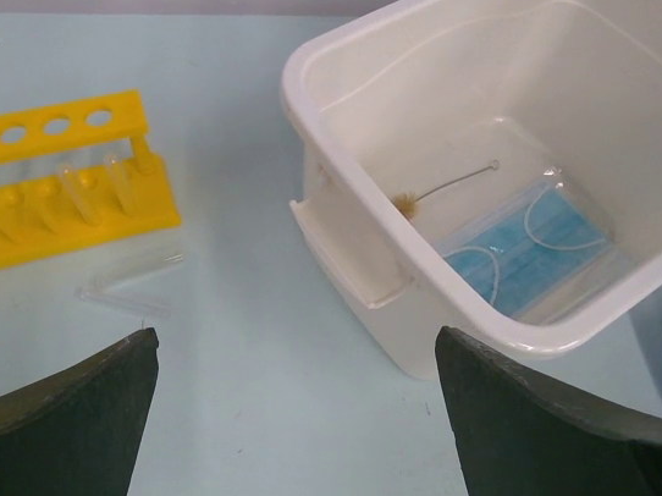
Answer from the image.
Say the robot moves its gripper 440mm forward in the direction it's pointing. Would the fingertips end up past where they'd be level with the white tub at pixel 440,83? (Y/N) Y
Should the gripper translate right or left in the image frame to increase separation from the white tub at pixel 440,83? left
